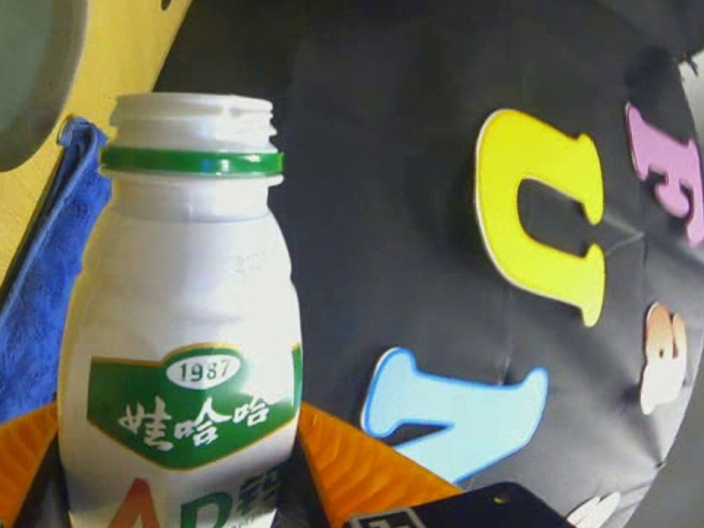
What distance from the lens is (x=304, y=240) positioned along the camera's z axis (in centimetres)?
49.9

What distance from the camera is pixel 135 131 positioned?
0.074m

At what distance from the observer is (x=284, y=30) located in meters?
0.545

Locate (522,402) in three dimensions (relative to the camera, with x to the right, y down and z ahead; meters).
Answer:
(0.238, 0.202, 0.563)

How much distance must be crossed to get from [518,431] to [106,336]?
0.603 meters

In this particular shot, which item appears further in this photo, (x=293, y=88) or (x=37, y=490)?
(x=293, y=88)

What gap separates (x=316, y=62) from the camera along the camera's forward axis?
1.825ft

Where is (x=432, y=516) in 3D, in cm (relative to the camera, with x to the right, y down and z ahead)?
(2.2, 5.6, 8.0)

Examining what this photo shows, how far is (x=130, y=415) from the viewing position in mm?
75

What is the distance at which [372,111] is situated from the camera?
566 millimetres

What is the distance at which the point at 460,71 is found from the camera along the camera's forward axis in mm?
637

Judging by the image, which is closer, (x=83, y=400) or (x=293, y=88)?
(x=83, y=400)

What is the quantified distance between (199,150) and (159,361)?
0.139 ft

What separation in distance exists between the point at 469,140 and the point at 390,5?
24.4 centimetres

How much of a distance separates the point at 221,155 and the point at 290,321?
40 mm

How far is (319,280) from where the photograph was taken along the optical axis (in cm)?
49.5

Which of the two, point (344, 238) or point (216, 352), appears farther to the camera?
point (344, 238)
